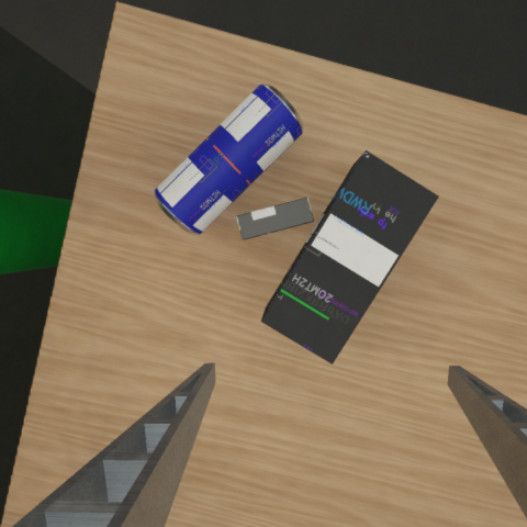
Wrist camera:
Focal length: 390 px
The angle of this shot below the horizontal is 84°.
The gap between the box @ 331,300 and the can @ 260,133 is 5.2 centimetres.
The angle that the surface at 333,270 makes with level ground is 0°.
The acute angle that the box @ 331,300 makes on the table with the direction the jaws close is 59°.
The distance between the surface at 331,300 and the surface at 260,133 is 14.4 centimetres.
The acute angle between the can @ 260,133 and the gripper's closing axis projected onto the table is 44°.
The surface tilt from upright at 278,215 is 90°.
